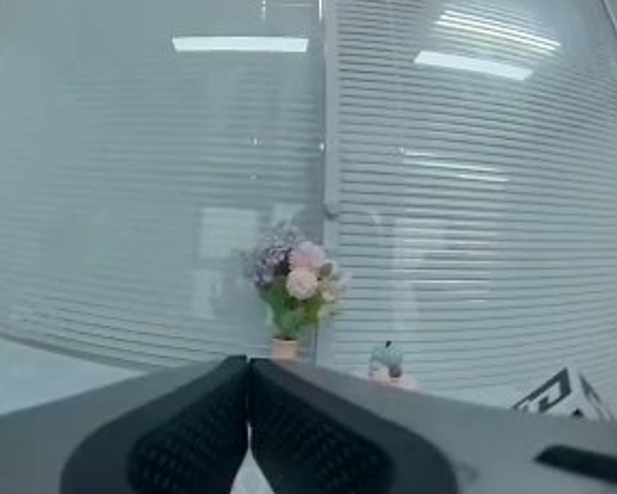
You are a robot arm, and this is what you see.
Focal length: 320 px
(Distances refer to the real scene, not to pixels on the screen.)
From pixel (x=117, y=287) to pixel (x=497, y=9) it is 127.0 cm.
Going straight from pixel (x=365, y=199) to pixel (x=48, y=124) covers 79.4 cm.
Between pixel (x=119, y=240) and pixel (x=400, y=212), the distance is 62.2 cm.
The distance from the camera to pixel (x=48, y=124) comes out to 60.8 cm.
